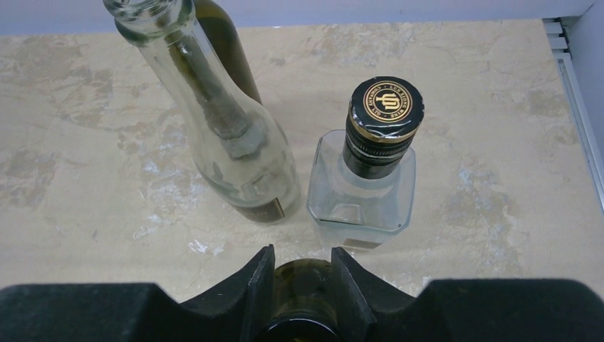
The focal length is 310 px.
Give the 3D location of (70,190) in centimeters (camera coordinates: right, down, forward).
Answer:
(-32.3, 2.2, 41.6)

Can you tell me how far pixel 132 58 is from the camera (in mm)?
486

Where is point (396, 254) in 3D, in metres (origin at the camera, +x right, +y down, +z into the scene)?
(0.105, 0.095, 0.365)

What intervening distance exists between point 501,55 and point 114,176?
57.7 cm

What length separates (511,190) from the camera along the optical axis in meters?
0.383

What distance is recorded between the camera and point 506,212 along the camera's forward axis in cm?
37.4

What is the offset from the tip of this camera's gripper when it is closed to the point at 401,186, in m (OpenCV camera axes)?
(0.058, -0.029, 0.039)

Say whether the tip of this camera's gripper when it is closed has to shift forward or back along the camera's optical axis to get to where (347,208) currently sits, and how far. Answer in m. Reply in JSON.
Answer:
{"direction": "forward", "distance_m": 0.039}

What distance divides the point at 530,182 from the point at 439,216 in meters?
0.127

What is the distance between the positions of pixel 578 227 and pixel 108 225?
1.908 feet

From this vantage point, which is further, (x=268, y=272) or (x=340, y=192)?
(x=340, y=192)

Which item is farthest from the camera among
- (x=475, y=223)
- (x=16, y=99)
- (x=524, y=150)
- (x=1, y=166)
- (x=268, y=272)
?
(x=16, y=99)

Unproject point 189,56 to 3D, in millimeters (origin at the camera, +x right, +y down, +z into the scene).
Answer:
(-53, -53, 137)

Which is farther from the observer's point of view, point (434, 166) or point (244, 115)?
point (434, 166)

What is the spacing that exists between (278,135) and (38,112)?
1.459ft

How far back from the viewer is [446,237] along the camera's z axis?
1.210ft

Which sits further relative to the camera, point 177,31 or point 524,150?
point 524,150

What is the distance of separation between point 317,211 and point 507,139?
0.341 m

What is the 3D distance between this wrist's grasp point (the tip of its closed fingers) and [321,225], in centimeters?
5.9

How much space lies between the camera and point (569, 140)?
400mm

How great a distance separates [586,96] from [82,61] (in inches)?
30.32

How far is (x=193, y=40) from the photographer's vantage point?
0.437 ft

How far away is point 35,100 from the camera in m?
0.470

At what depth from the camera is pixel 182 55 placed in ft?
0.441

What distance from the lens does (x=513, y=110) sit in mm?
419

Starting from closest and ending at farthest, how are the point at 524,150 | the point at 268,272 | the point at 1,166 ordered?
the point at 268,272 → the point at 524,150 → the point at 1,166

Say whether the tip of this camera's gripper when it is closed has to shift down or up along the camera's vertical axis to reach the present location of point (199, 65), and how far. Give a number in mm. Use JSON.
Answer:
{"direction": "up", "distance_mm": 87}
